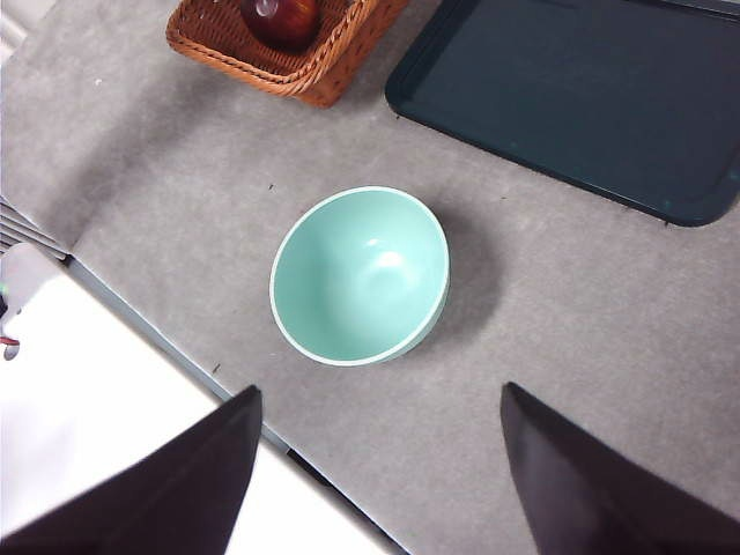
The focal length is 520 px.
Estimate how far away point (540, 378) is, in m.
0.32
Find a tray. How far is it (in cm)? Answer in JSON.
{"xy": [565, 93], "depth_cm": 37.8}
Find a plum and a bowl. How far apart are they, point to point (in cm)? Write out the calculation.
Plum: at (282, 20), depth: about 43.9 cm
Bowl: at (360, 274), depth: about 38.1 cm
Difference across the image: about 22.4 cm
Depth difference = 43.9 - 38.1 = 5.8 cm
Straight-line distance = sqrt(difference across the image^2 + depth difference^2) = sqrt(22.4^2 + 5.8^2) = 23.1 cm
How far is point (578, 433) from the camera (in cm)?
9.6
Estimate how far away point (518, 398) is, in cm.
11.0
